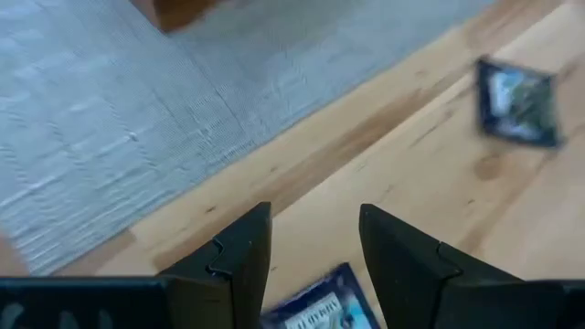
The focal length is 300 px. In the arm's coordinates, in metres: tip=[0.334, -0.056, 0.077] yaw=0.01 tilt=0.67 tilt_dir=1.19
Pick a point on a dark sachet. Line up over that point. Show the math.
Dark sachet: pixel (320, 306)
Where the gripper would land: (279, 229)
Offset right in the picture ≈ 0.024 m
Offset up in the picture ≈ -0.043 m
Picture right, in the arm's axes = (cos(yaw), sin(yaw)) = (cos(0.01), sin(0.01)) = (1.000, 0.010)
Picture up, in the arm's axes = (-sin(yaw), cos(yaw)) = (-0.010, 1.000)
Move = offset right · picture right + offset up · picture up = 0.024 · (1.000, 0.010) + (-0.043) · (-0.010, 1.000) = (0.024, -0.043) m
New position = tip + move = (0.334, -0.056) + (0.024, -0.043) = (0.358, -0.099) m
Length of the move = √(0.024² + (-0.043)²) = 0.049 m
Already lined up (within 0.02 m)? 0.049 ≥ 0.02, so no
